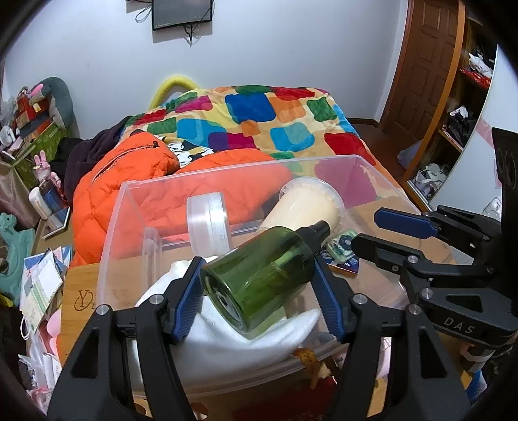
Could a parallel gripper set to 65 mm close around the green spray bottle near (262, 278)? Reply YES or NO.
YES
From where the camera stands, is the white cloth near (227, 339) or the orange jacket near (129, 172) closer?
white cloth
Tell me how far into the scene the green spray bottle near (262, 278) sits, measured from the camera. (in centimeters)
9
